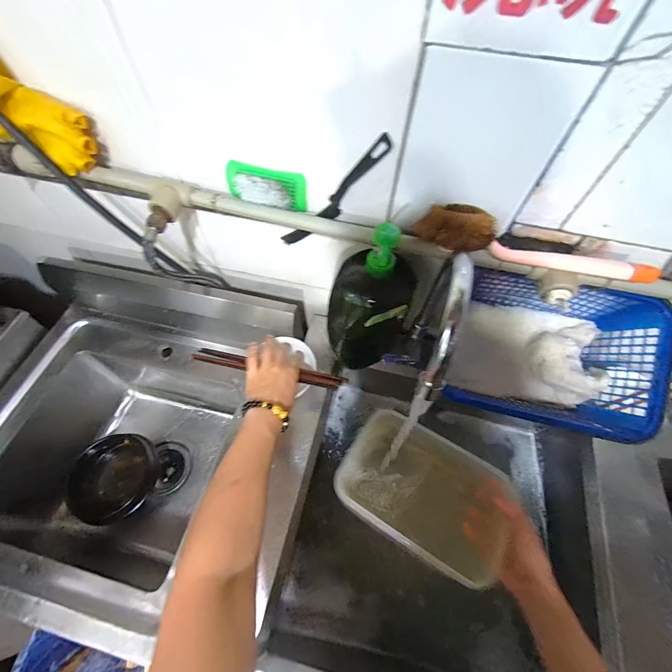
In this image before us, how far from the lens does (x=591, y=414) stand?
445mm

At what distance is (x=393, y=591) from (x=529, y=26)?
2.498ft

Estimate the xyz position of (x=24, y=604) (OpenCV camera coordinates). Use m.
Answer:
(-0.408, 0.352, 0.414)

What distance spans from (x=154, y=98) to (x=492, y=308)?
0.531 meters

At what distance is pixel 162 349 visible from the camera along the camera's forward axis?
0.637 meters

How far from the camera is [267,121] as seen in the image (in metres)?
0.390

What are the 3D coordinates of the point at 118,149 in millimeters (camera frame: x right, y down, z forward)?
(-300, -255, 440)

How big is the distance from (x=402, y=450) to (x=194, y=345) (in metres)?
0.443

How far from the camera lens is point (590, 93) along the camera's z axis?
0.276 metres

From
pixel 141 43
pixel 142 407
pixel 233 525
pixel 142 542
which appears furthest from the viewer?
pixel 142 407

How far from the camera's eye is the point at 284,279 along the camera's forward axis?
2.000 feet

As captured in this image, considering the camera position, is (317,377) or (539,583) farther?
(317,377)

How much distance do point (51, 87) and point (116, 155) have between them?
0.280 feet

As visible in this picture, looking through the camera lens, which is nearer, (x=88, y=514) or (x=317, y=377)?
(x=317, y=377)

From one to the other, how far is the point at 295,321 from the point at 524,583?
462 millimetres

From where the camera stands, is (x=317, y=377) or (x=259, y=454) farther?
(x=317, y=377)

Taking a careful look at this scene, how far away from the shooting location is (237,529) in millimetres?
278

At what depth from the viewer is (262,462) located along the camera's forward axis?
1.139ft

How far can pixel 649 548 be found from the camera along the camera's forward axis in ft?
1.600

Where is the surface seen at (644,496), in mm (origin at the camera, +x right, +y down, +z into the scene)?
(511, 267, 534)

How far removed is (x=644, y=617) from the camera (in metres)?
0.443

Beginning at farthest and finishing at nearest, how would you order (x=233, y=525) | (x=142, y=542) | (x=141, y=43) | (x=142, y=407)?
(x=142, y=407), (x=142, y=542), (x=141, y=43), (x=233, y=525)

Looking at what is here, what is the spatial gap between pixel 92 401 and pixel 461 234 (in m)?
0.801
